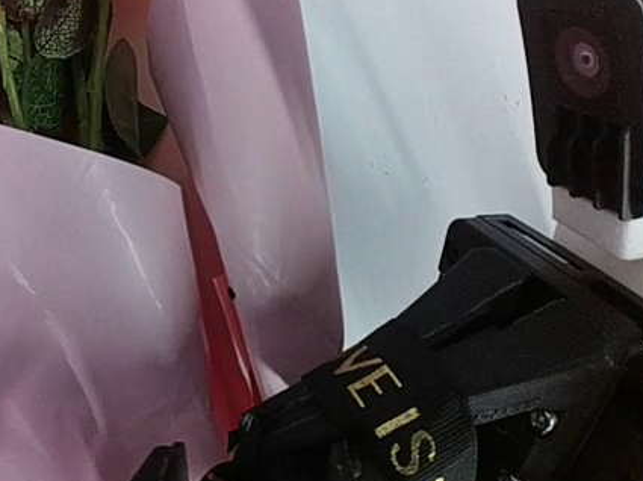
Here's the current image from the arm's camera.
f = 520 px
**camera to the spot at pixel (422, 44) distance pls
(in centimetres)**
Maybe 34.1 cm.

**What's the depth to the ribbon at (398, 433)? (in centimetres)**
The camera is 9.2 cm from the ribbon at (398, 433).

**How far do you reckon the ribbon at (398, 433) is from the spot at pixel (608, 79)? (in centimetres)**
Estimated: 7.8 cm.

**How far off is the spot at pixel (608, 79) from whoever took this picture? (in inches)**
Looks like 3.4 in.

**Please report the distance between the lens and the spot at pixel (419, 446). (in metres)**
About 0.090 m.

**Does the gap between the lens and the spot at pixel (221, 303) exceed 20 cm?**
nope

